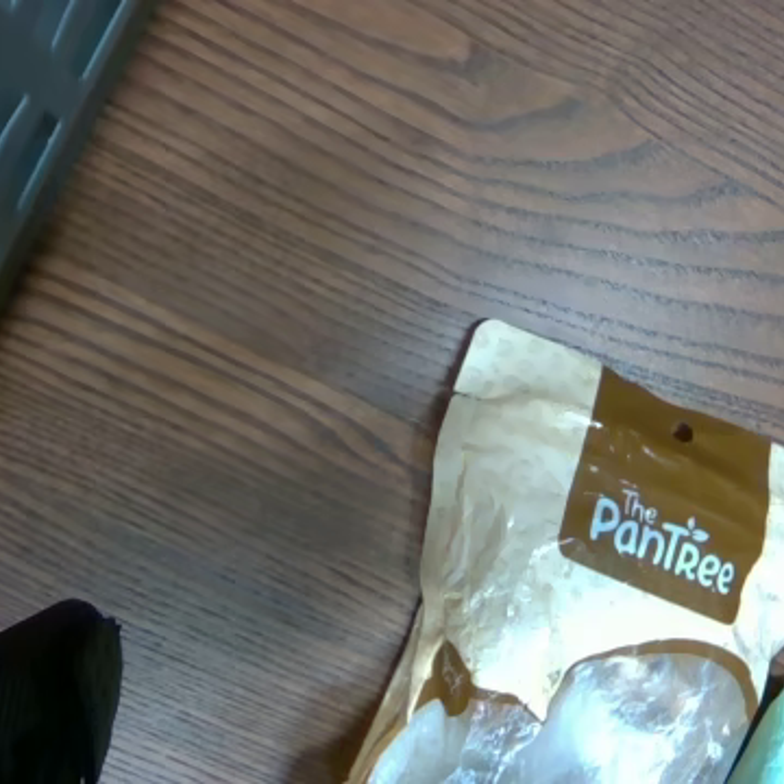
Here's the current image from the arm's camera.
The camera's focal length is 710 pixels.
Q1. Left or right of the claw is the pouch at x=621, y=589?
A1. right

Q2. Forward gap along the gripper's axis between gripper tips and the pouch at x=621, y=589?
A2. 96 mm

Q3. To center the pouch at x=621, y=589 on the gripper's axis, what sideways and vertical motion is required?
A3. right: 54 mm and down: 75 mm

